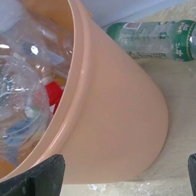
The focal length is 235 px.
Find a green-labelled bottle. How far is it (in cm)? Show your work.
Pixel: (165, 38)
Edges: (166, 21), (166, 58)
Apparent span = 58 - 21 = 37 px
Actual span ≈ 5.8 cm
Distance = focal length × actual span / apparent span = 235 × 5.8 / 37 = 36.8 cm
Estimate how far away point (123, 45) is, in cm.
42.4
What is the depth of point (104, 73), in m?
0.222
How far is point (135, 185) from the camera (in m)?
0.415
